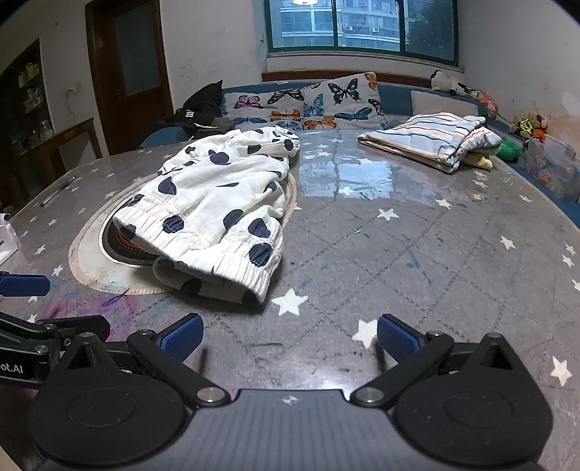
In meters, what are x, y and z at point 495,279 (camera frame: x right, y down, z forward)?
(0.164, 0.022, 0.167)

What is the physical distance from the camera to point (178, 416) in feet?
0.149

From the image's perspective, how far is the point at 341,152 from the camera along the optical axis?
40.2 centimetres

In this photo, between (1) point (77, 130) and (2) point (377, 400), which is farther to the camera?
(1) point (77, 130)

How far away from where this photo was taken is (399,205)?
259mm

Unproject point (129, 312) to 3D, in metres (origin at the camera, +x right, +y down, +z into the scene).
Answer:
(-0.120, 0.045, 0.172)

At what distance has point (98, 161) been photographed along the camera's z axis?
0.585 metres

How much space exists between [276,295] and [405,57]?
122.50 inches

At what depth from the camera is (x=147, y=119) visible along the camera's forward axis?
6.094 feet

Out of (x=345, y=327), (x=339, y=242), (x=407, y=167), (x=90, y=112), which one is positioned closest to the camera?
(x=345, y=327)

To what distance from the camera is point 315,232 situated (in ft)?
0.763

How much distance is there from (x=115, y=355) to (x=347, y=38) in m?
3.189

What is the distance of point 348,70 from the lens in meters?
2.160

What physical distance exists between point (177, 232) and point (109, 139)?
266.9cm

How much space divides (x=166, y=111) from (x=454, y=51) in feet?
8.515

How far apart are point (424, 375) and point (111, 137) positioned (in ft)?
9.248

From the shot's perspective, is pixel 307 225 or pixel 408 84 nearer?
pixel 307 225

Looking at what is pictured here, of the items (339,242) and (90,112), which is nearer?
(339,242)

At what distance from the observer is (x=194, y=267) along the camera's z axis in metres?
0.158

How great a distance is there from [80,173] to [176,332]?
697mm

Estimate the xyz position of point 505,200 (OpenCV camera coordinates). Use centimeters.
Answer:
(28.4, -6.7, 26.5)

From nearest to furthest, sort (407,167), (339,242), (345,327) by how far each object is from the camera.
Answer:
(345,327) → (339,242) → (407,167)

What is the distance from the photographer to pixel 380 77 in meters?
1.931
